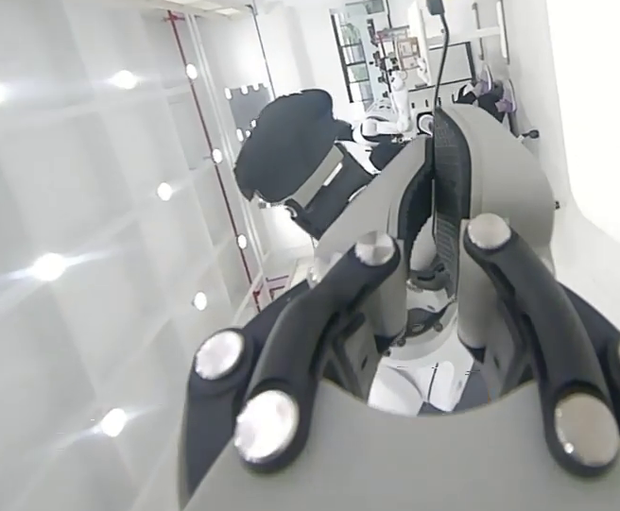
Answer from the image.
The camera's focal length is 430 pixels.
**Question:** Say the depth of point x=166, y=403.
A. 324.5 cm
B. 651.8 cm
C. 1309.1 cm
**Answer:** B

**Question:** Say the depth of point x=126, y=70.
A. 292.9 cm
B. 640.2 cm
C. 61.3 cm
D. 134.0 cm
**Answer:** B

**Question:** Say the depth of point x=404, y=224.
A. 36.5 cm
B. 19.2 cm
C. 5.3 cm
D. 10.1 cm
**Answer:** D

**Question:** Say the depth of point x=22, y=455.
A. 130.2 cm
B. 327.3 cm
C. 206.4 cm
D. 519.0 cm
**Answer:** D

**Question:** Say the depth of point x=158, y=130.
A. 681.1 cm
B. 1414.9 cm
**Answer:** A

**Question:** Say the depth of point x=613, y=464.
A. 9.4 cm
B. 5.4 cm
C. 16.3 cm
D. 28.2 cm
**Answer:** B

